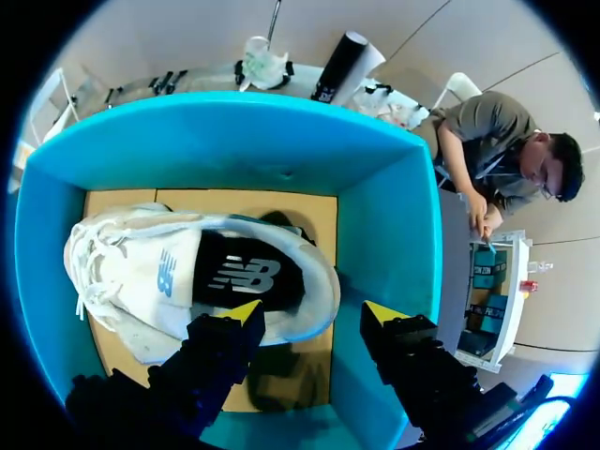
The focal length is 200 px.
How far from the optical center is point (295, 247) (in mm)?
106

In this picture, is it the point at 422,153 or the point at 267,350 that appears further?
the point at 267,350

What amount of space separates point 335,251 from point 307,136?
0.144 metres

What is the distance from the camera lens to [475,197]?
468mm

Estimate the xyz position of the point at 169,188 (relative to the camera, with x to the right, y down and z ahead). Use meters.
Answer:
(-0.157, -0.046, 0.170)

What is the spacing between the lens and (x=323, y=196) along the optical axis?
221mm

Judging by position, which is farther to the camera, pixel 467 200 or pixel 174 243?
pixel 467 200

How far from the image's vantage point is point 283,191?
0.676 ft

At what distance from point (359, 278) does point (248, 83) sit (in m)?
1.352

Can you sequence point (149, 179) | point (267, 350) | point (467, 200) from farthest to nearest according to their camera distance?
point (467, 200) → point (267, 350) → point (149, 179)

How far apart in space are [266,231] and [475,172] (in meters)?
0.902

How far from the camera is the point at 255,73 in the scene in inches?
34.84

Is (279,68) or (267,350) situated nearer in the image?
(267,350)

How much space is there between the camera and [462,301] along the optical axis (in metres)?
0.305

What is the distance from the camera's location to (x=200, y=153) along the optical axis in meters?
0.110

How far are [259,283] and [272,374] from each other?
130 mm

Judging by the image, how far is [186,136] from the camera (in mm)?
88

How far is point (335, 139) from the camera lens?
104mm

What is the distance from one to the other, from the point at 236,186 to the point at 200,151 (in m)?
0.073

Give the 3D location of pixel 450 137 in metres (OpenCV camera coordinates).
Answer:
(0.490, -0.334, 0.521)

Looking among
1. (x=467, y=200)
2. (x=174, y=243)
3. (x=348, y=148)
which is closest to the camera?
(x=174, y=243)

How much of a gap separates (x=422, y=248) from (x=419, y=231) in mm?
11

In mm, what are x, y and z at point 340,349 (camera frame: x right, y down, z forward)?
(31, 132, 190)
